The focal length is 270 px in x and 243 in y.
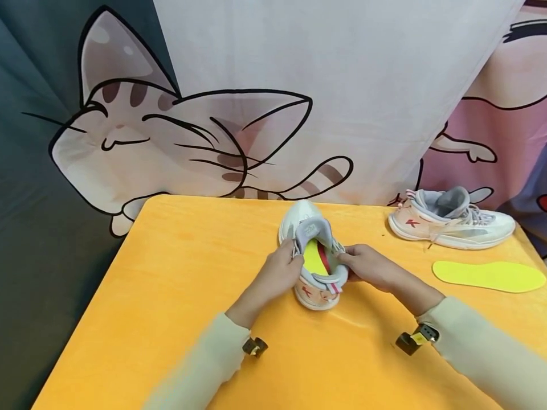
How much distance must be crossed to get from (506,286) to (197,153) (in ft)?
2.546

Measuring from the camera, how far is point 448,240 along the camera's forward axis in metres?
0.622

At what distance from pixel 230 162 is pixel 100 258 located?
1.266ft

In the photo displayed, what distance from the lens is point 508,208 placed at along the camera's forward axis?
0.670m

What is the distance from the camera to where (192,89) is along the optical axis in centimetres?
48.3

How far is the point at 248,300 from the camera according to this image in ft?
1.360

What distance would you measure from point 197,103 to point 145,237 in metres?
0.393

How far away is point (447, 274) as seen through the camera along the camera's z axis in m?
0.606

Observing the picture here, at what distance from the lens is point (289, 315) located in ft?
1.791

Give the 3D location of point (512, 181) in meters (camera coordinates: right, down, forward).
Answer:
(0.530, -0.058, 0.597)

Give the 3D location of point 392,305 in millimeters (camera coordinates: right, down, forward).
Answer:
(245, 230, 550)

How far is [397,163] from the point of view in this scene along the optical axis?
599 millimetres

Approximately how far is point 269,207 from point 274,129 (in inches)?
10.09

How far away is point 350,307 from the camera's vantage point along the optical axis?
1.819ft

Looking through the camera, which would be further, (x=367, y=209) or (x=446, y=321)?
(x=367, y=209)

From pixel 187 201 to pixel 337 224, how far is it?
0.425 meters

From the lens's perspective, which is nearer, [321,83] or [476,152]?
[321,83]

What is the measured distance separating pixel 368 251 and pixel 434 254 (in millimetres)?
275

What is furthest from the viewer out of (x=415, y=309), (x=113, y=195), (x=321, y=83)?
(x=113, y=195)

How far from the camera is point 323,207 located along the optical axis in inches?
29.07

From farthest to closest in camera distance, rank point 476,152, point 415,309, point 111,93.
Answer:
point 476,152 > point 111,93 > point 415,309

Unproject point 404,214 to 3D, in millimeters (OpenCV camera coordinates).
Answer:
(306, 26, 628)

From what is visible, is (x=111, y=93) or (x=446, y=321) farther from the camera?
(x=111, y=93)
